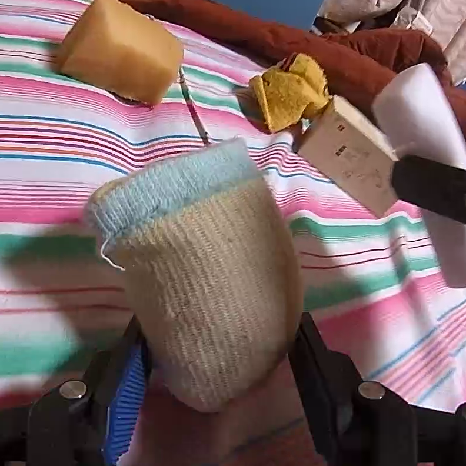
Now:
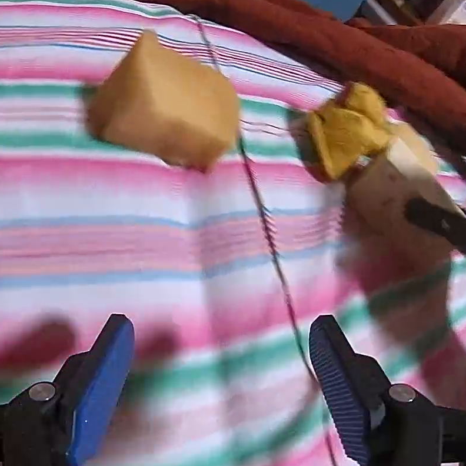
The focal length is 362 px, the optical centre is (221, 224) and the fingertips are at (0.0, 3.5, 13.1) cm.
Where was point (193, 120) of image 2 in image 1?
[144, 50]
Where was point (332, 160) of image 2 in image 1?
[274, 116]
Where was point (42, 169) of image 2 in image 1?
[7, 83]
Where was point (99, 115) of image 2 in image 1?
[60, 58]
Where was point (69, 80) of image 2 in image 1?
[36, 37]
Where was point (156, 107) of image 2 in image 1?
[112, 35]
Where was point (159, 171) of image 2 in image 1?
[109, 100]
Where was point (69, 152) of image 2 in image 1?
[31, 76]
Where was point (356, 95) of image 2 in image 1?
[298, 62]
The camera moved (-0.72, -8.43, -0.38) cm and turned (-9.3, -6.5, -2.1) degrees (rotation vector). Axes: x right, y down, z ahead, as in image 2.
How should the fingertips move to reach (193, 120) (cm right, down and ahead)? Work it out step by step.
Match in image 1: (144, 50)
Lens distortion: too large to triangulate
Depth by eye ≈ 18.8 cm
Right of the camera ≈ -1.5 cm
Down from the camera ≈ -5.6 cm
Offset = (right, down, depth) - fingertips = (-1.5, -5.6, 18.8) - (0.0, 3.5, 13.1) = (-1.5, -9.1, 5.7) cm
Between the fingers? no
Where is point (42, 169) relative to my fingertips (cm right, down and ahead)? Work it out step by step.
Match in image 1: (7, 83)
Lens distortion: too large to triangulate
Depth by eye ≈ 17.4 cm
Right of the camera ≈ -9.5 cm
Down from the camera ≈ -2.9 cm
Offset = (right, down, depth) - fingertips = (-9.5, -2.9, 17.4) - (0.0, 3.5, 13.1) = (-9.5, -6.4, 4.3) cm
Between the fingers? no
